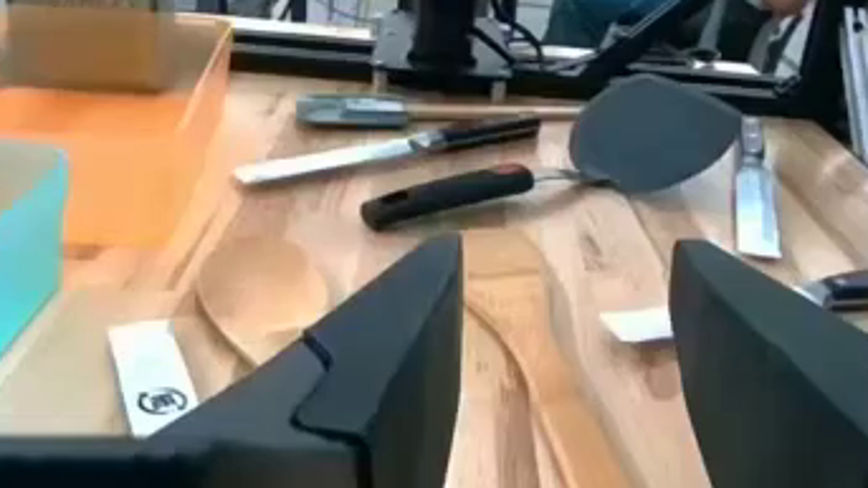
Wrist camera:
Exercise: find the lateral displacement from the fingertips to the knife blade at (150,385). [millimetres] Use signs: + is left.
+153

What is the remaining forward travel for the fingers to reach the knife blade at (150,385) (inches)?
7.0

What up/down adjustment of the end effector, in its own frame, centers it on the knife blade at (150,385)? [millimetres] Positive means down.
+146

